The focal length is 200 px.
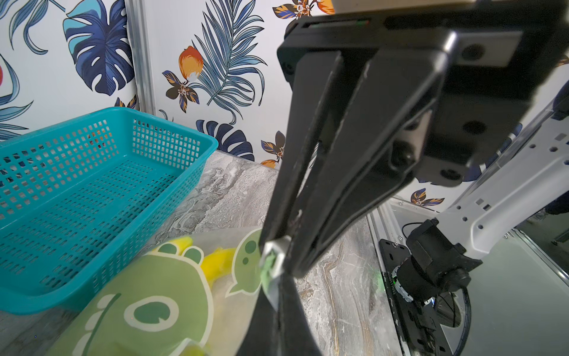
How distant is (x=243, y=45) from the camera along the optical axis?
52.3cm

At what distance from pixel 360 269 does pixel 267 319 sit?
0.41 meters

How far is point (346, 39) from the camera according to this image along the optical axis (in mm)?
85

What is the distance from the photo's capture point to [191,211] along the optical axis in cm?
41.7

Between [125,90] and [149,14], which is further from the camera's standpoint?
[125,90]

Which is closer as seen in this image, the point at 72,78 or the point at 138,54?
the point at 72,78

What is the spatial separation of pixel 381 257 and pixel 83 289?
1.662 ft

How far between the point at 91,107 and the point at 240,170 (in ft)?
1.31

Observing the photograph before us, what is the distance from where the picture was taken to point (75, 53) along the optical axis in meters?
0.44

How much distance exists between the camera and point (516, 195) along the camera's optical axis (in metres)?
0.24

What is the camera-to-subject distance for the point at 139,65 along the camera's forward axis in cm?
57.3

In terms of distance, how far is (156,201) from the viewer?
28.9cm

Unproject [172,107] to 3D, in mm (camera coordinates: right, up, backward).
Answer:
(-352, 187, -651)

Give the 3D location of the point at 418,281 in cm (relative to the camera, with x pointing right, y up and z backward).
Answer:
(24.3, -18.7, -35.1)

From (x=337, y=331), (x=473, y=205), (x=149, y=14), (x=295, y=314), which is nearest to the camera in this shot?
(x=295, y=314)

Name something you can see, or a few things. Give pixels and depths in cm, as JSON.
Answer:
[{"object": "teal basket", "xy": [123, 111], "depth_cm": 45.5}]

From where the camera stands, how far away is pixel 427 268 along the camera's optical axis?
319 mm

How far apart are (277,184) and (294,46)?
0.07m
